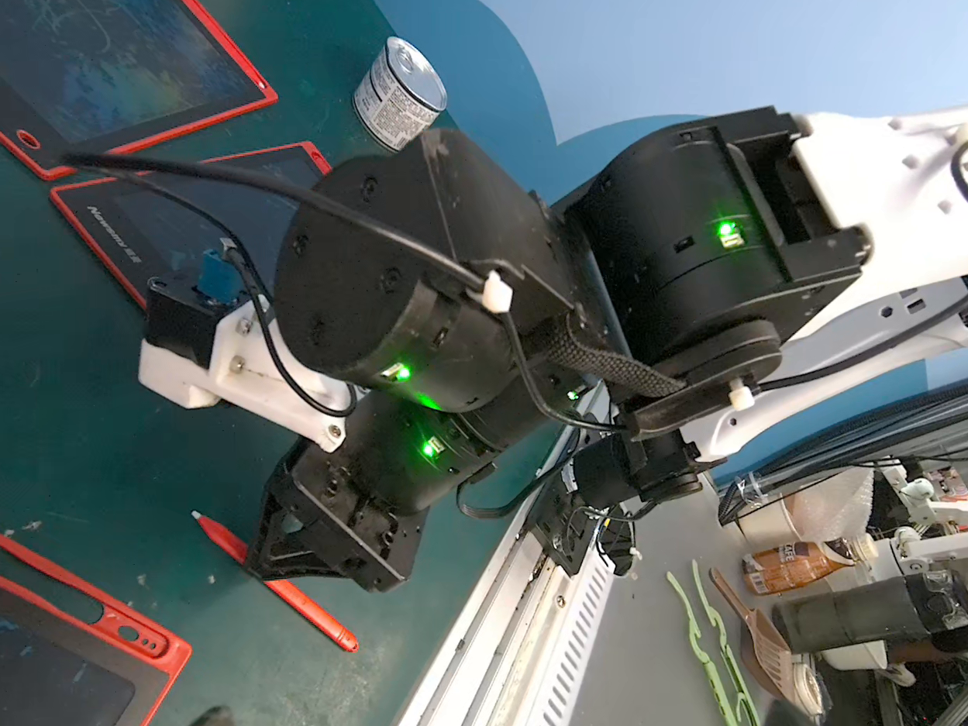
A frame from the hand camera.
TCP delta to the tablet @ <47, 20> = 0.276 metres to the left / 0.147 metres up / 0.324 metres forward
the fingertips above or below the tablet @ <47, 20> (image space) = below
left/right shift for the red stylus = 0.149 metres to the left
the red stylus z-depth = 0.280 metres
